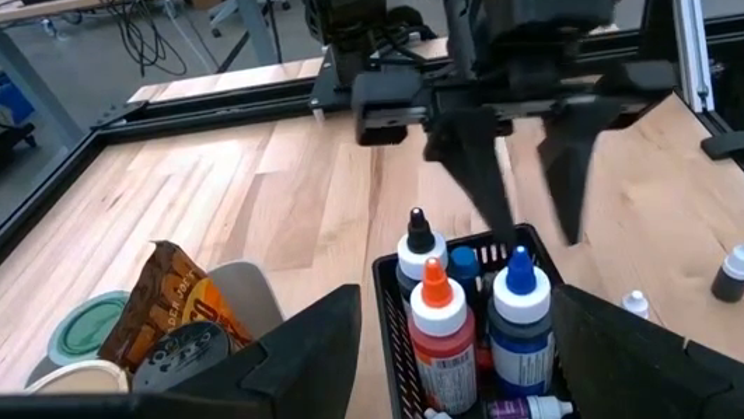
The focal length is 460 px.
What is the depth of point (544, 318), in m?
0.224
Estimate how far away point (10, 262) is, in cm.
46.1
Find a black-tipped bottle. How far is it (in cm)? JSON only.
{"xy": [422, 244], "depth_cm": 24.4}
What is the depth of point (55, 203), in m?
0.529
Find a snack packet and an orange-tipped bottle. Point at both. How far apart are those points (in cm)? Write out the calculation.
Snack packet: pixel (177, 296), depth ≈ 24.5 cm
Orange-tipped bottle: pixel (440, 318), depth ≈ 21.4 cm
Gap in the image plane ≈ 14.1 cm
Depth gap = 24.5 - 21.4 = 3.1 cm
Total distance = √(gap in the image plane² + depth gap²) = √(14.1² + 3.1²) = 14.4 cm
